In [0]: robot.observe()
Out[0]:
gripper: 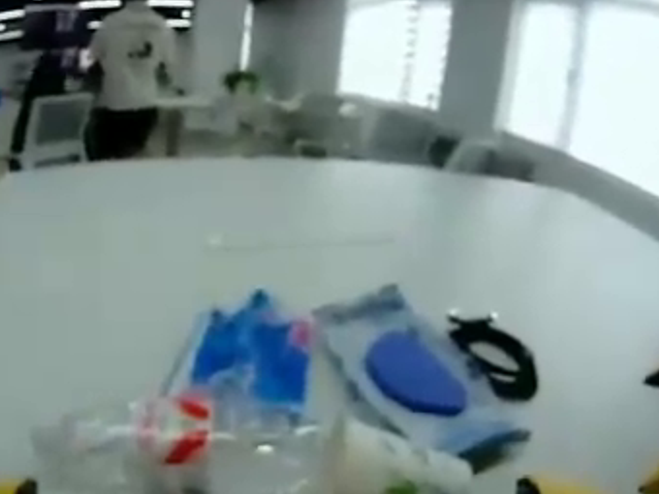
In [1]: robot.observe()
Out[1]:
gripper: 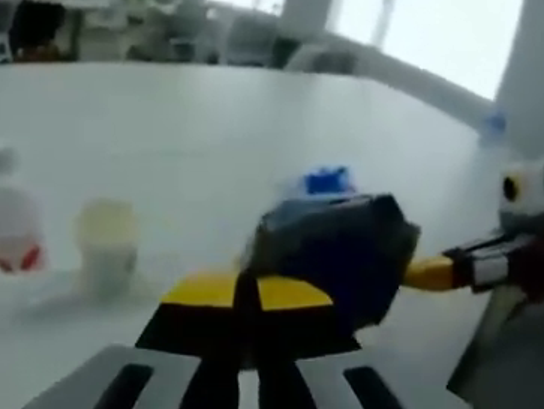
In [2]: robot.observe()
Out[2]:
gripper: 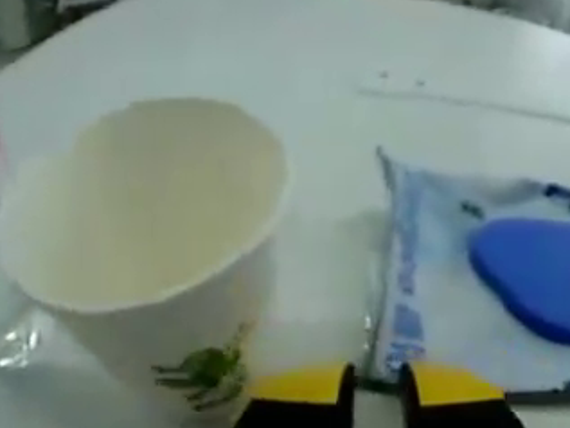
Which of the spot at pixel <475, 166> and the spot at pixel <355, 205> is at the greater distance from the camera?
spot at pixel <475, 166>
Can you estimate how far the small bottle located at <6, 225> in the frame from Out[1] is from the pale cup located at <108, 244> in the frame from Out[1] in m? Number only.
0.09
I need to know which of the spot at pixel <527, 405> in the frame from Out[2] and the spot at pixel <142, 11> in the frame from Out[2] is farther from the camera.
spot at pixel <142, 11> in the frame from Out[2]
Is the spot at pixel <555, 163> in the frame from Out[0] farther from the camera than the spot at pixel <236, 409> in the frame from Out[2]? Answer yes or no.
yes
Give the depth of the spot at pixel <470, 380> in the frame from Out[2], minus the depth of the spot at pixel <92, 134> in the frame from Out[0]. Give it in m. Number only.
-2.19
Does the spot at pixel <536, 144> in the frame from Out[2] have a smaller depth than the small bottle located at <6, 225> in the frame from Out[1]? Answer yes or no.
no
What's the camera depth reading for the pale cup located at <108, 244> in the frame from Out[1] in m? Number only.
0.25
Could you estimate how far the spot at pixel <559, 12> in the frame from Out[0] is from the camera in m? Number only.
2.09
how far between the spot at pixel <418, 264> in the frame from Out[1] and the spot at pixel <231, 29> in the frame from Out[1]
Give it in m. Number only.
2.49
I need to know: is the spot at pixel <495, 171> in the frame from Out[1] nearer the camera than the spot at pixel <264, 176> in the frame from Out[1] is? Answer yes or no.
no
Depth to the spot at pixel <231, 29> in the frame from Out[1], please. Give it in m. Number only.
2.24
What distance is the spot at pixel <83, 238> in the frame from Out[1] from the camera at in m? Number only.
0.25
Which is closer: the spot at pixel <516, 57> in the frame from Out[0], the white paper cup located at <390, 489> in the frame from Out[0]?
white paper cup located at <390, 489> in the frame from Out[0]
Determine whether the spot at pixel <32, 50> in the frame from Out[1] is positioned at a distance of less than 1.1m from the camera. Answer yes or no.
no
